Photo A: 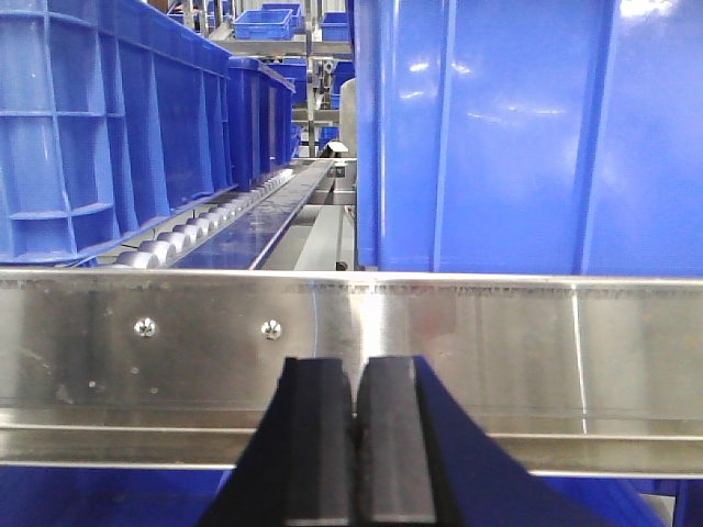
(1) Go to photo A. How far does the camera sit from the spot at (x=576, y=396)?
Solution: approx. 10 inches
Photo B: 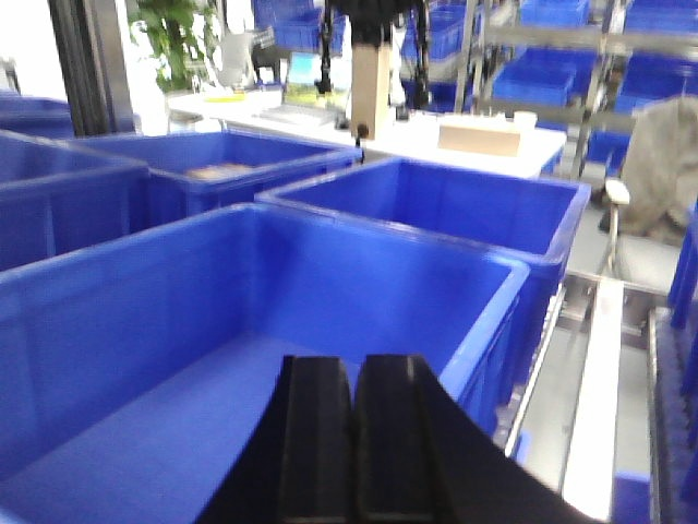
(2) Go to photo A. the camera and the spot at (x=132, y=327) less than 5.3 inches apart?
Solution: nope
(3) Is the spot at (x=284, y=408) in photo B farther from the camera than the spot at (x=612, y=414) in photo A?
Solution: nope
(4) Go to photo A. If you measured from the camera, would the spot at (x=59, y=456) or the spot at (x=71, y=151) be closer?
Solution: the spot at (x=59, y=456)
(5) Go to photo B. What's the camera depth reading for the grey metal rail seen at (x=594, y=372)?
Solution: approx. 24 inches
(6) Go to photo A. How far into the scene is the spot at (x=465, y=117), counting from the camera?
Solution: approx. 10 inches
